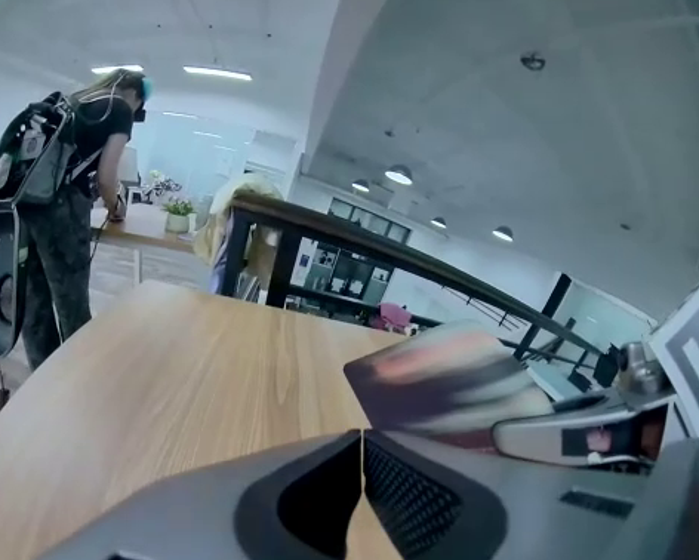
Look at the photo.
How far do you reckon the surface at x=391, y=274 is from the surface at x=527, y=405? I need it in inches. 281 inches.
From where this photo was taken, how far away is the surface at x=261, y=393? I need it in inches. 11 inches.
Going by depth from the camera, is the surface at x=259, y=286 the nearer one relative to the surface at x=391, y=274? Yes.
